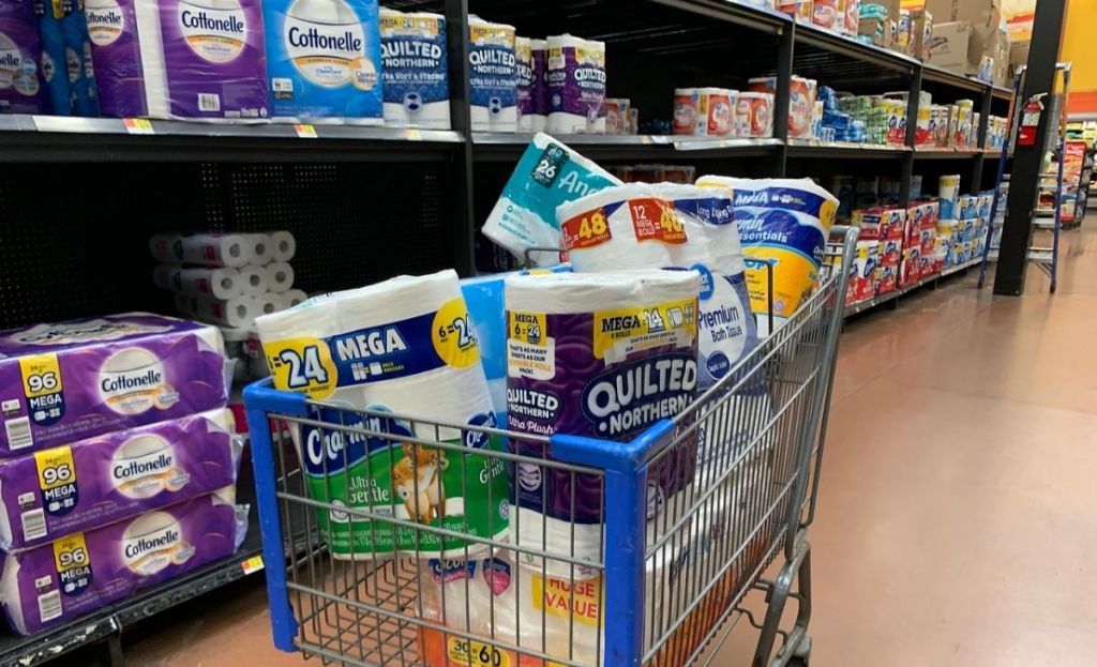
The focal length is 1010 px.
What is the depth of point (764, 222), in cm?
184.7
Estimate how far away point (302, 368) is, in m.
1.328
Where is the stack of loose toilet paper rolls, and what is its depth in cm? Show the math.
Location: (229, 284)
Edge pixels: (156, 233), (268, 314)
Size in the image = sqrt((268 - 156)^2 + (314 - 233)^2) = 138 px
Real size ≈ 34.0 cm
Distance = focal length * real size / size in the image = 1010 * 34.0 / 138 = 248.8 cm
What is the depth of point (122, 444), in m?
1.970
